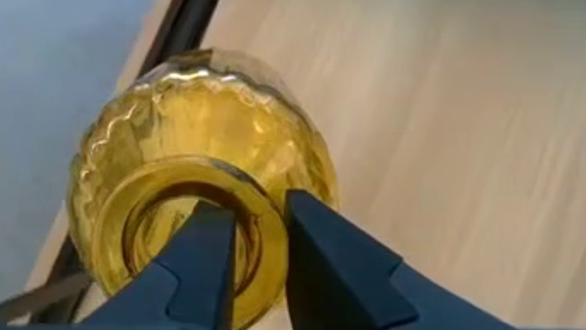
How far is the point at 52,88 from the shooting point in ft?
3.847

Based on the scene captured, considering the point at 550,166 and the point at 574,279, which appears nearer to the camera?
the point at 550,166

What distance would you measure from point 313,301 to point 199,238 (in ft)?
0.065

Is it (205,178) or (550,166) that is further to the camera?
(550,166)

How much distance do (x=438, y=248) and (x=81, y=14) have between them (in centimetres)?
111.3

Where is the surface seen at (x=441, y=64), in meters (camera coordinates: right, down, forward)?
(0.068, -0.048, 0.270)

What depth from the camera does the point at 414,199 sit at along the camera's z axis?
270 mm

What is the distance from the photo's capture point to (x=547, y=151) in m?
0.266

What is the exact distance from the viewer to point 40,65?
1.175 meters

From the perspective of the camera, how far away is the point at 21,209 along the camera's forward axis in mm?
1179

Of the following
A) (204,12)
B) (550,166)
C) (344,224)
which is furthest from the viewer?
(204,12)

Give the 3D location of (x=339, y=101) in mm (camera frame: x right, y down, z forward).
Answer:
(21, -31, 273)

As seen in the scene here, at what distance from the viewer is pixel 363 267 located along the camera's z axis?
0.077 meters

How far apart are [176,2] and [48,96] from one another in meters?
0.996

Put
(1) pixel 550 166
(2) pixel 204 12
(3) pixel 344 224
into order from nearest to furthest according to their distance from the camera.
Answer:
(3) pixel 344 224 < (1) pixel 550 166 < (2) pixel 204 12

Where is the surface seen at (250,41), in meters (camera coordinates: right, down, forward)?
(-0.022, -0.062, 0.275)

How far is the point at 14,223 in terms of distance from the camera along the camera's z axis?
1.180 m

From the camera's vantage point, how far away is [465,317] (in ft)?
0.217

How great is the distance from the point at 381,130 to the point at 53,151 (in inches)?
42.14

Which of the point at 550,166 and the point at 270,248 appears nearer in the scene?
the point at 270,248

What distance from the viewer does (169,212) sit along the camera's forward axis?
0.319ft

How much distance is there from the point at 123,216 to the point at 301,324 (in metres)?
0.035

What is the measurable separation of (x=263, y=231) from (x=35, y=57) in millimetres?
1250
